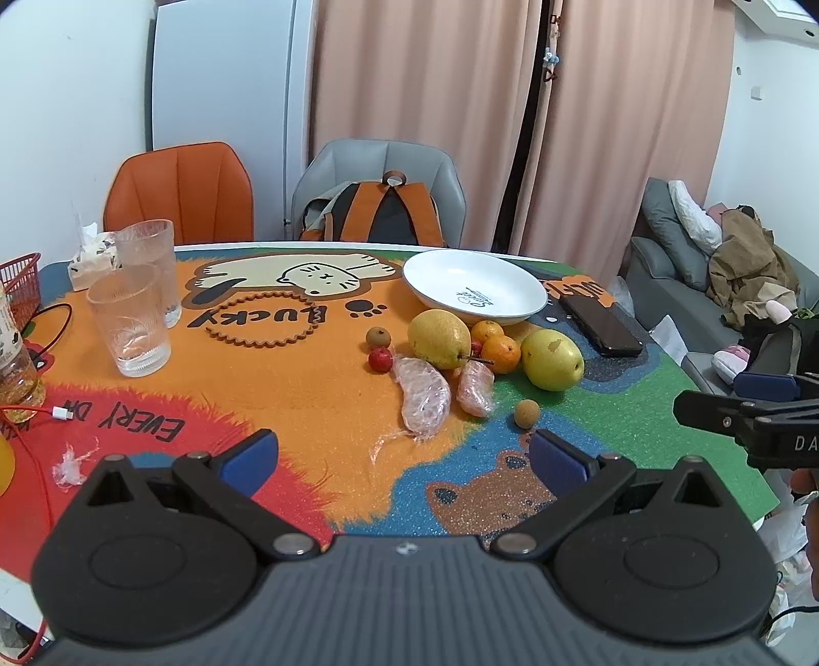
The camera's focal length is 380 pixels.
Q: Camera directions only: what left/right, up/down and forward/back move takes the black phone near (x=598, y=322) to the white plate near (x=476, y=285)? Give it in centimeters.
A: 18.3 to the left / 5.8 up / 5.6 forward
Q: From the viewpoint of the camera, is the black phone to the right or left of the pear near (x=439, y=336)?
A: right
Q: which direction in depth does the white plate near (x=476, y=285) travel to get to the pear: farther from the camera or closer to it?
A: closer
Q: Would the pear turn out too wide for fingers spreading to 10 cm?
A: no
